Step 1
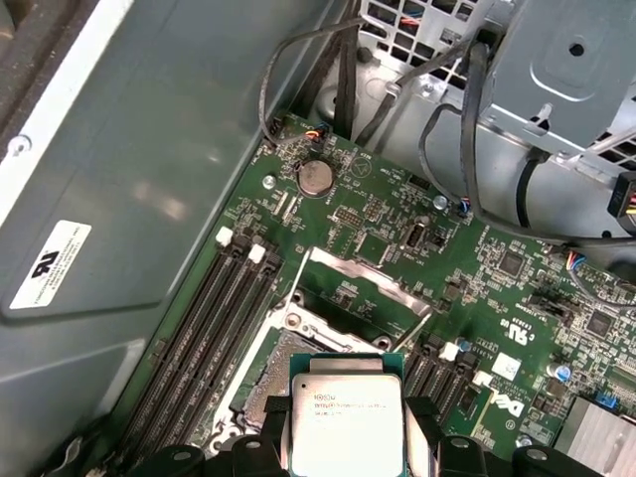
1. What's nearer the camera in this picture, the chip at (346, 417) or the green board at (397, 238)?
the chip
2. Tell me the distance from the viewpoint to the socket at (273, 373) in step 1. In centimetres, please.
22.1 centimetres
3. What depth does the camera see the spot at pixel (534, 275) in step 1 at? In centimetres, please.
22.3 centimetres
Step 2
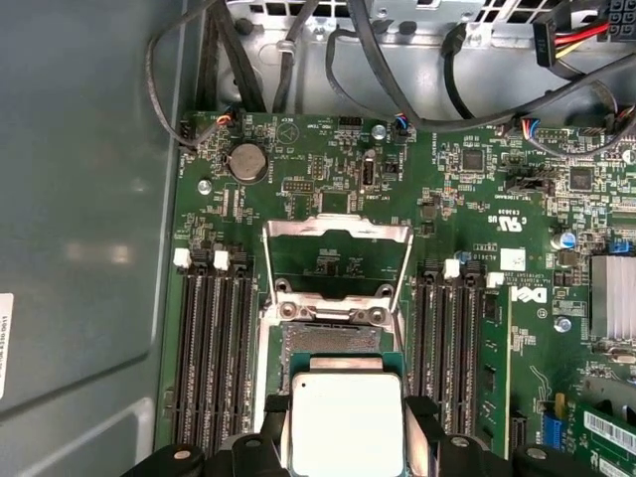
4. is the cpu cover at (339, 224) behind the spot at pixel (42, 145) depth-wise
yes
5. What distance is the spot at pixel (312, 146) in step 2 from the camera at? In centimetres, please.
21.8 centimetres
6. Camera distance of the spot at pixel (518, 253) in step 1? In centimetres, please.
22.4 centimetres
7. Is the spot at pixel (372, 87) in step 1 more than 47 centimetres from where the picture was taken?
no
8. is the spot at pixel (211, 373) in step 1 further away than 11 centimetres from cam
yes
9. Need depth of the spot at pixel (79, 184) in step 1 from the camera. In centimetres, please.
11.5 centimetres
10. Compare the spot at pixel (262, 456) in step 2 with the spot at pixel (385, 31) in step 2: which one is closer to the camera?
the spot at pixel (262, 456) in step 2
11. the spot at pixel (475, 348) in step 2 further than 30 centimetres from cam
no
